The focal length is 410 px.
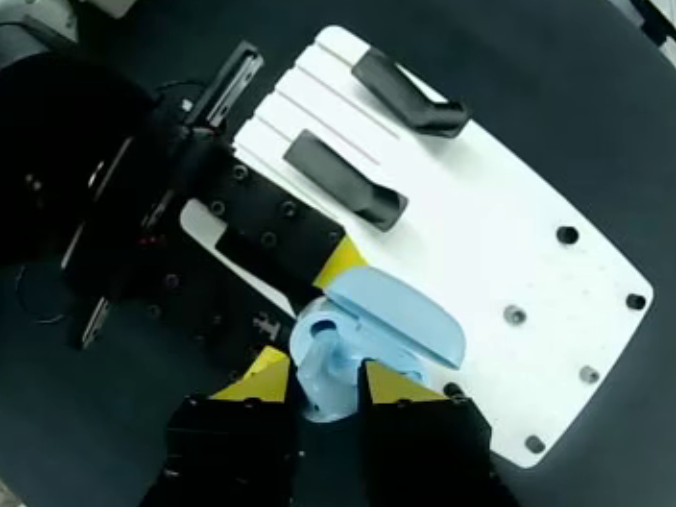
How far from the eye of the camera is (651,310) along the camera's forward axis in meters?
0.239

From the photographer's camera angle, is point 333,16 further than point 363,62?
Yes

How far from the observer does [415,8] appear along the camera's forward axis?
231 millimetres

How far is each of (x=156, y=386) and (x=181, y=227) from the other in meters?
0.114

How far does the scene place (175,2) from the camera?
9.24 inches

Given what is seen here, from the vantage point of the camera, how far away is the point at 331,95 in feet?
0.749

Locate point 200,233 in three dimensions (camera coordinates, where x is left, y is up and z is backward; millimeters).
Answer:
(83, 11, -235)

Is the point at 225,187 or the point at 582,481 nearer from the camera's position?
the point at 225,187

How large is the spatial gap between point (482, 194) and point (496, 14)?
132mm

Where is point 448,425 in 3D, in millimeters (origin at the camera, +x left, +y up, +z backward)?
(-25, -40, -85)

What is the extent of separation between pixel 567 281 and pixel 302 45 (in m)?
0.230

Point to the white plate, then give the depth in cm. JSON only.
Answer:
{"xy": [513, 248], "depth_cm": 23.1}

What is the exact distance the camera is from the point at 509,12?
230 mm

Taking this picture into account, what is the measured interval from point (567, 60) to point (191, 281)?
10.89 inches

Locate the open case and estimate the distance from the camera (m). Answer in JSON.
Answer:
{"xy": [385, 313], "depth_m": 0.114}

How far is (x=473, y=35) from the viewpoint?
232 mm

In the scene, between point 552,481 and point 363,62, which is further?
point 552,481

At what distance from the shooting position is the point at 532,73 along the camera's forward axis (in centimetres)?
23.2

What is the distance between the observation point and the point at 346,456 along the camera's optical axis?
0.824 ft
